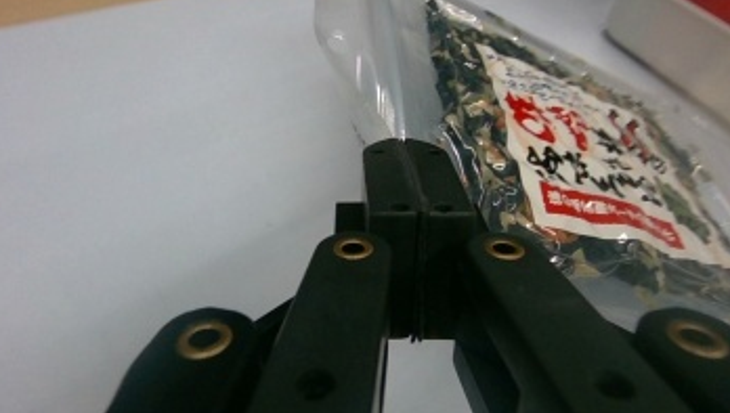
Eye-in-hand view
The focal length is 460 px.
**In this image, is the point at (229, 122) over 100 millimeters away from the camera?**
yes

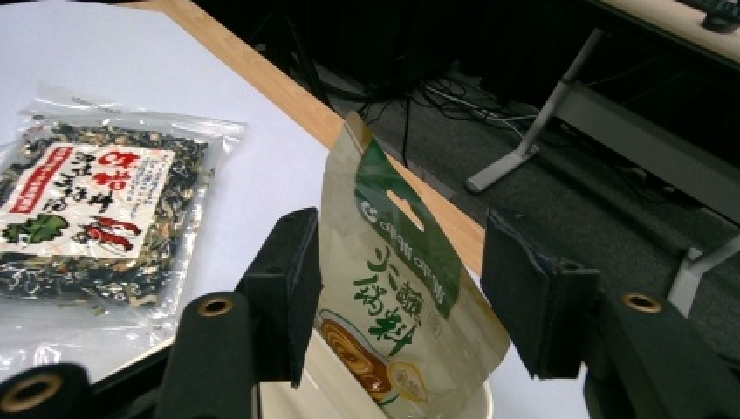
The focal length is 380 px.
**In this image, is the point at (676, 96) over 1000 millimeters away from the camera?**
yes

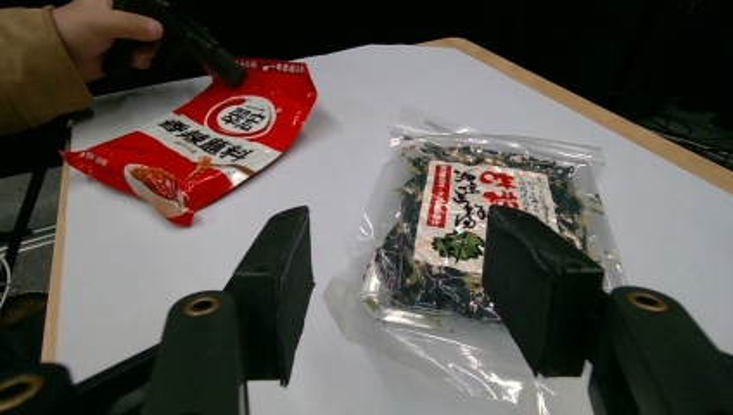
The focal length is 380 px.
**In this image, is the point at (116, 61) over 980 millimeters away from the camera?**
no

